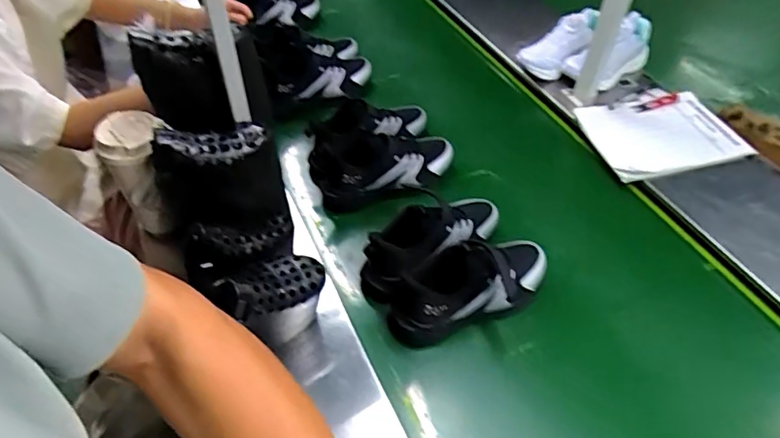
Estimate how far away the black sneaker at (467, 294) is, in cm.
73.2
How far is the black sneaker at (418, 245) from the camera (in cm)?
76.7
